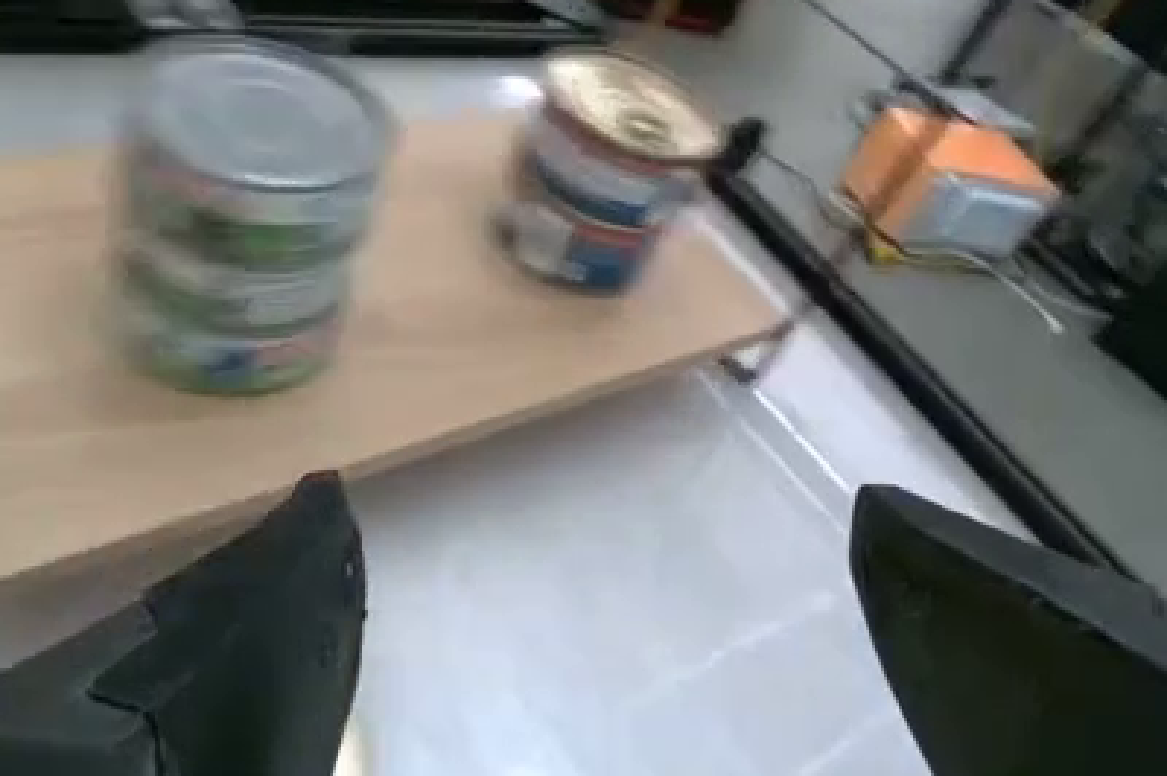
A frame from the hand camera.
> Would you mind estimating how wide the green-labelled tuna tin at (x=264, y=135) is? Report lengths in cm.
7.2 cm.
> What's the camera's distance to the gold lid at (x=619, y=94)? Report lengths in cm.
41.7 cm.
